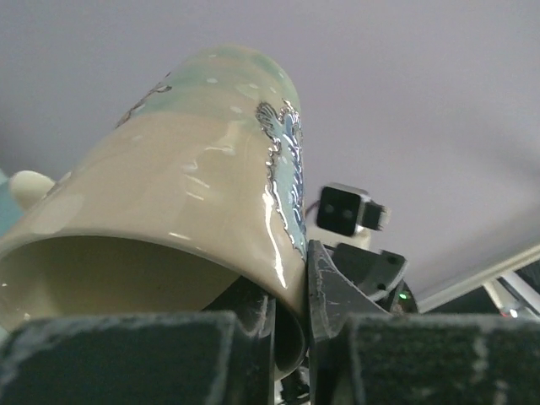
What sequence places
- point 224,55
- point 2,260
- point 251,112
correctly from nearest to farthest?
point 2,260 < point 251,112 < point 224,55

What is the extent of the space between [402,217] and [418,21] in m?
0.35

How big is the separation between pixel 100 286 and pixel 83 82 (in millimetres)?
597

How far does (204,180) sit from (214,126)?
1.02 inches

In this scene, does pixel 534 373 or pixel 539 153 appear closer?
pixel 534 373

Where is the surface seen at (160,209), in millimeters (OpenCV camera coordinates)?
(-26, 2, 89)

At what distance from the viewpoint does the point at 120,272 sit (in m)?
0.15

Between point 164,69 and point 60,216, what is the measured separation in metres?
0.59

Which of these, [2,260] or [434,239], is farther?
[434,239]

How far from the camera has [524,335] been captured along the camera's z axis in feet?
0.10

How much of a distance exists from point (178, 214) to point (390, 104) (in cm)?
61.4

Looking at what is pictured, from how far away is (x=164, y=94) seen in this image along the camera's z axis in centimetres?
13.7

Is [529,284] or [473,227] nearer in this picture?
[473,227]

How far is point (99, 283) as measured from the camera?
0.465 ft

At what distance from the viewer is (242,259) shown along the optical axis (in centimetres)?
8.9

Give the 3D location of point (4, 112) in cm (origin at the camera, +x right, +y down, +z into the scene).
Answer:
(-44.9, -15.3, 65.5)

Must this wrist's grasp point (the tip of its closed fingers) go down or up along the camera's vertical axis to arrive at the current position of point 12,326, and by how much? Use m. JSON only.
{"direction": "down", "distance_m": 0.019}

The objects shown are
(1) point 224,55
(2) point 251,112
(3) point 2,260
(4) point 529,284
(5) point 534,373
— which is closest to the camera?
(5) point 534,373

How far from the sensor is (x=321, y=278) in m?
0.10

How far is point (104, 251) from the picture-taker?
5.73 inches

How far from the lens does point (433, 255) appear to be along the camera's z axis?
0.73 m

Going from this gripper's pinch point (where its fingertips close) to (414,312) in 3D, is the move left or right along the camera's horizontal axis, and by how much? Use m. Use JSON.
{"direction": "right", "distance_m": 0.132}

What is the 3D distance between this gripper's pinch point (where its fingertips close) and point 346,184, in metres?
0.55

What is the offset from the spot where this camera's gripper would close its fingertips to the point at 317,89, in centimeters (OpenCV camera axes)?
(7.1, -21.3, 47.4)

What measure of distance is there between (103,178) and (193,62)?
89mm

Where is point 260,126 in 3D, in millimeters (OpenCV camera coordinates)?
(-3, -27, 130)

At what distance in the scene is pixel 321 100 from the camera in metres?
0.63
